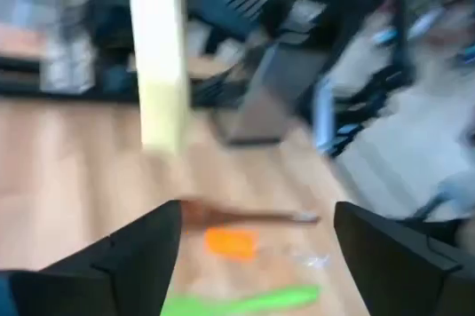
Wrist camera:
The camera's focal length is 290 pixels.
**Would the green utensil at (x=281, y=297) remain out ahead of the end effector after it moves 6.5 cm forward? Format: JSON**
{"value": true}

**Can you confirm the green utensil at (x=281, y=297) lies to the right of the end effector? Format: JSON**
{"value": true}

